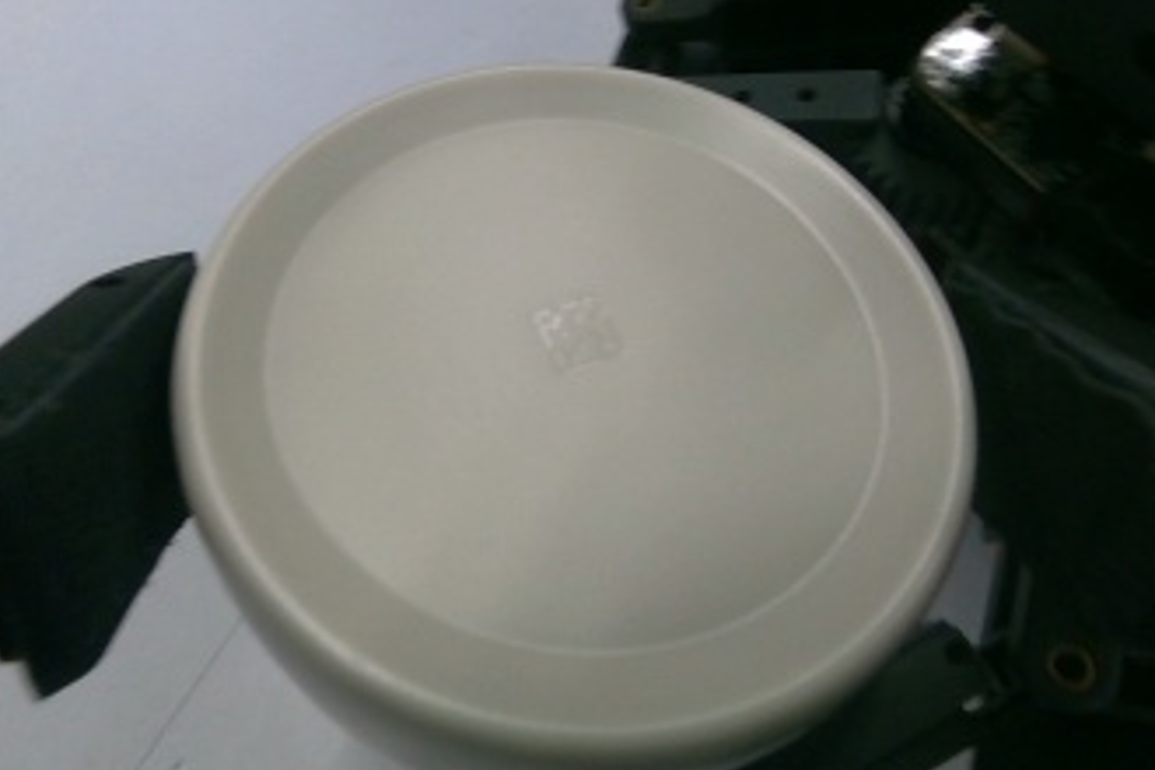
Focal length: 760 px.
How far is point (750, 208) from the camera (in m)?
0.087
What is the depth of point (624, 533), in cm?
7.0
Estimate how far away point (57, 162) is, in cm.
29.0
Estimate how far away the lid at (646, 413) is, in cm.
7.4
